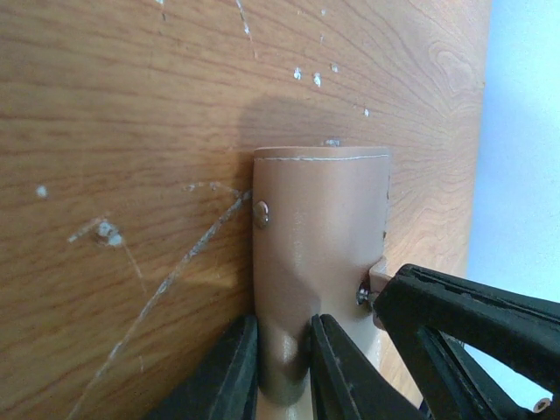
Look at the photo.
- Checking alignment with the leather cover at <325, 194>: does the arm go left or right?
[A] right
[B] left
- [A]
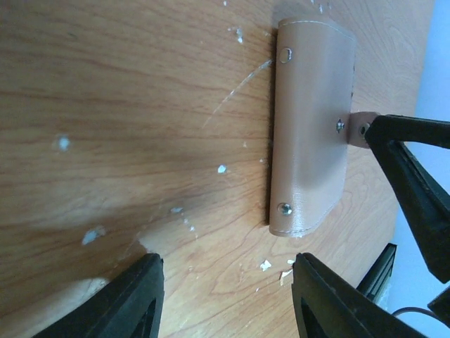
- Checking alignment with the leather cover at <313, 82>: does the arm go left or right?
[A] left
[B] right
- [B]
